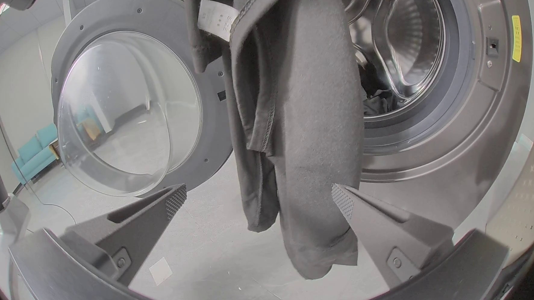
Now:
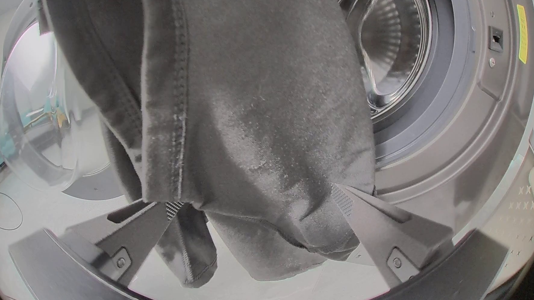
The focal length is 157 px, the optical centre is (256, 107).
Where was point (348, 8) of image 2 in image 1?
[374, 7]
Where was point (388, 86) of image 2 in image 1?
[414, 77]
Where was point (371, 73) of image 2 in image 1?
[398, 65]
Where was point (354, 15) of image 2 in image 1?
[382, 11]
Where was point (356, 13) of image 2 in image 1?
[383, 9]
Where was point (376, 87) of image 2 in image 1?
[403, 78]
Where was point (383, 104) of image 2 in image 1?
[411, 94]
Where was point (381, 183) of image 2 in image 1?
[411, 158]
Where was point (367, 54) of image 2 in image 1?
[393, 48]
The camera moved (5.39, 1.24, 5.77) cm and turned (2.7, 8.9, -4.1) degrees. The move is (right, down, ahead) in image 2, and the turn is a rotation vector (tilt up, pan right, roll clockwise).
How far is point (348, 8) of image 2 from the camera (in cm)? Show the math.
Match in image 1: (374, 7)
Lens distortion: too large to triangulate
Estimated depth ≈ 30.1 cm
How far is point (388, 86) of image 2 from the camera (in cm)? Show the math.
Match in image 1: (414, 77)
Lens distortion: too large to triangulate
Estimated depth ≈ 33.2 cm
